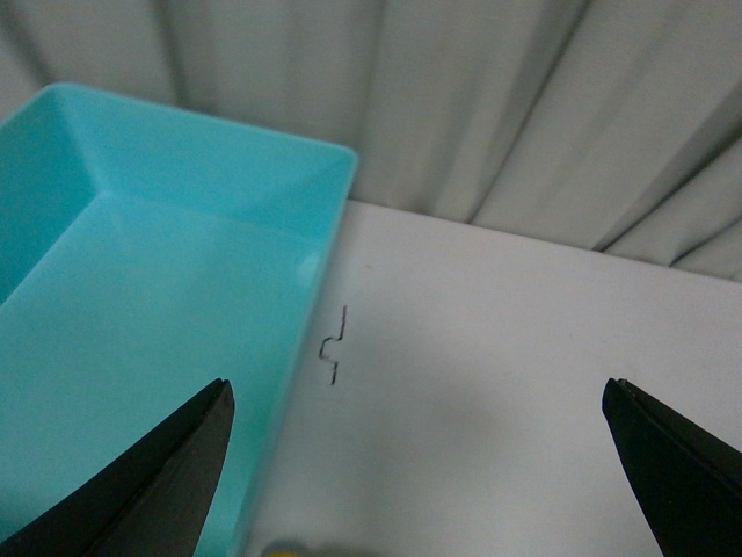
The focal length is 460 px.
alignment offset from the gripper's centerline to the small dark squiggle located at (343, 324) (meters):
0.03 to the left, 0.15 down
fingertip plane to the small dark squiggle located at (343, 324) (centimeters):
23
